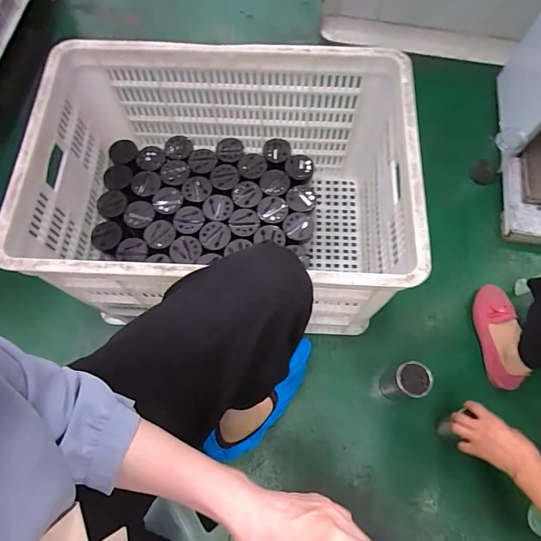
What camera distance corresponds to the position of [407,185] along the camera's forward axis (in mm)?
586

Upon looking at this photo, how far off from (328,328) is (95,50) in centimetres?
64.9

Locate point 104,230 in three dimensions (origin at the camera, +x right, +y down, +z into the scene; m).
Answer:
(-0.319, -0.076, 0.742)

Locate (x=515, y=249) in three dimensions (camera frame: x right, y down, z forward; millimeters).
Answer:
(567, -47, 884)

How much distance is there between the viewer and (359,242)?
897 mm

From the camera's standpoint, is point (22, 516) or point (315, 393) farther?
point (315, 393)

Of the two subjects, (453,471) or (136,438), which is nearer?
(136,438)

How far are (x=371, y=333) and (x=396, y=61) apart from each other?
1.747 feet

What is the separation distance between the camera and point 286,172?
2.599 ft

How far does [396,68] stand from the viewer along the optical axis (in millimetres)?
636

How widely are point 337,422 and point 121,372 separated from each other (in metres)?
0.49

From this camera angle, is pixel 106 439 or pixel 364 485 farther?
pixel 364 485

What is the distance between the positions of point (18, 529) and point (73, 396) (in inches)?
5.38

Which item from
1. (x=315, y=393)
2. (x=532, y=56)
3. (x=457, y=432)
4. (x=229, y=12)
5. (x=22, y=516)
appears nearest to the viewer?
(x=22, y=516)

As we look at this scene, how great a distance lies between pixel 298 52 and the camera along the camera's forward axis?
62.9 cm

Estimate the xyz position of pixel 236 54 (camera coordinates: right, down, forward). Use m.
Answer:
(-0.054, -0.347, 0.628)

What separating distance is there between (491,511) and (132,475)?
69.7 centimetres

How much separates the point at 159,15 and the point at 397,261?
1158 millimetres

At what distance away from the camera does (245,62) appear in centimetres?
64.3

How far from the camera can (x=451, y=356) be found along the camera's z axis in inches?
32.50

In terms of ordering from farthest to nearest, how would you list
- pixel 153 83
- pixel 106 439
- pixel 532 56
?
pixel 532 56
pixel 153 83
pixel 106 439

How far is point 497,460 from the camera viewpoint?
1.842ft

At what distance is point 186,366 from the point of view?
0.42 meters
